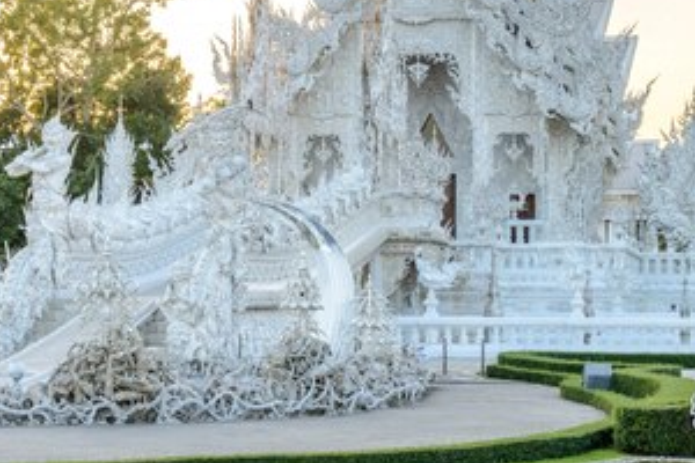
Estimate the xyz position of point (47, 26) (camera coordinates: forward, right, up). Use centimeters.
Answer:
(5176, -887, 606)

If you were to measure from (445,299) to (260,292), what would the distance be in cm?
1009

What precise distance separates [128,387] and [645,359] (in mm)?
10446

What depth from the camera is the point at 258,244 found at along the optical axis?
2682 centimetres

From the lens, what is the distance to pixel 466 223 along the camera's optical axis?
3619 centimetres

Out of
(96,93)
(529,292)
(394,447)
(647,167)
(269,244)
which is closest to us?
(394,447)

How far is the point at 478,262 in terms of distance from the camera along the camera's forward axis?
34.9 meters

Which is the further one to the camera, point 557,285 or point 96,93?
point 96,93

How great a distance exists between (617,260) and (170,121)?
68.6 ft

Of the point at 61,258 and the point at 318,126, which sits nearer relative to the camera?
the point at 61,258

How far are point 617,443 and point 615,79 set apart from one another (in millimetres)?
22276

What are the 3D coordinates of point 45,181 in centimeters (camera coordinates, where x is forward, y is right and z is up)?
(2242, -385, 64)

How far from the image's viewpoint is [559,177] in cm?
3662

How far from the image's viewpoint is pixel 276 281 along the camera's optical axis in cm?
2617

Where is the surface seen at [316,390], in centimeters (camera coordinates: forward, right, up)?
(1962, -35, -177)

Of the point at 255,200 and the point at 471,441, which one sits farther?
the point at 255,200

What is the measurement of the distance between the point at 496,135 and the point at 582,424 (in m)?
20.1

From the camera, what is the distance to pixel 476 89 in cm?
3662

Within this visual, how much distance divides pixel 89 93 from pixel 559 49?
19657 millimetres

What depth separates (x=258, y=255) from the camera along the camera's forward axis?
26707 mm

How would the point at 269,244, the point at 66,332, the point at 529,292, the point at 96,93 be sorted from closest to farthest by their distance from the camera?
the point at 66,332 < the point at 269,244 < the point at 529,292 < the point at 96,93

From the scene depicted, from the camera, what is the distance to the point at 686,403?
53.4 feet

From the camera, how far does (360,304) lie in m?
22.6
